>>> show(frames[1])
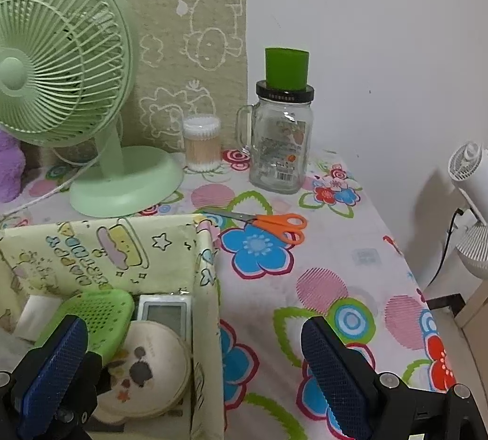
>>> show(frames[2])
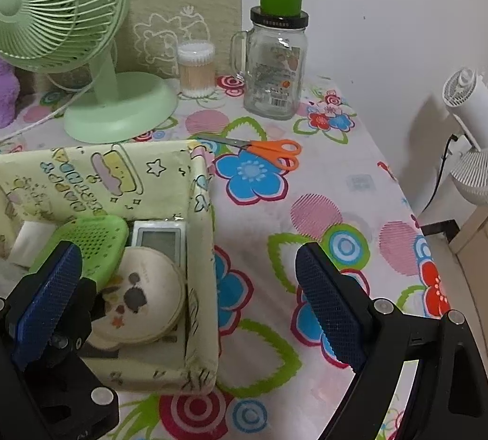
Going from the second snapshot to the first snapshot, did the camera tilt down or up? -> Up
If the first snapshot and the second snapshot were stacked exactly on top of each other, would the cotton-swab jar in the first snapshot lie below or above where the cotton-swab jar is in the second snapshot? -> Below
